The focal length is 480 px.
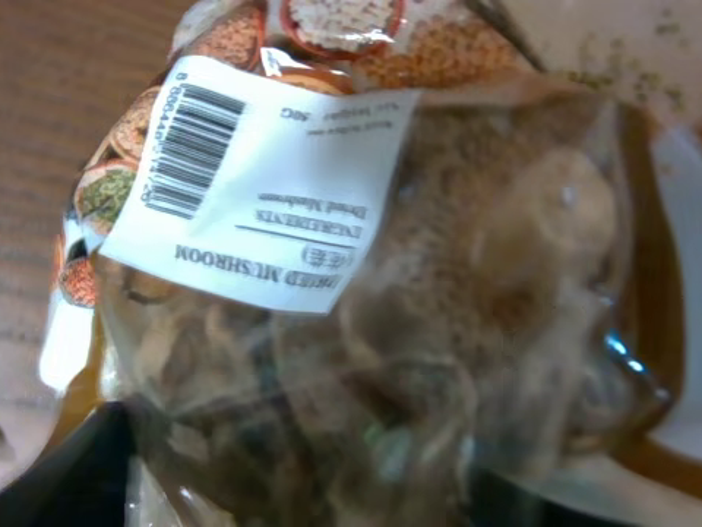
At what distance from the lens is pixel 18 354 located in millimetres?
99

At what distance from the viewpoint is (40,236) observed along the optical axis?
101 millimetres

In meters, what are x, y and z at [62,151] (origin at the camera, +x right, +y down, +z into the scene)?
(-0.067, -0.026, 0.103)

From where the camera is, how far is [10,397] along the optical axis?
3.88 inches

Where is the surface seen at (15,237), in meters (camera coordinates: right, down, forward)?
(-0.076, -0.006, 0.100)

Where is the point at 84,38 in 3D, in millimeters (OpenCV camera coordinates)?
(-63, -53, 105)

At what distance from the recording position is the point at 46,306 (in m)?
0.10

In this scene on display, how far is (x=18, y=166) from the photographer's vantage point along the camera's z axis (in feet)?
0.33

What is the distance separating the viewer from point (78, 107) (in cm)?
10.4

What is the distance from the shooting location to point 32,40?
0.10 meters

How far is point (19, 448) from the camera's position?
0.324 feet

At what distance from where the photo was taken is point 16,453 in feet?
0.32
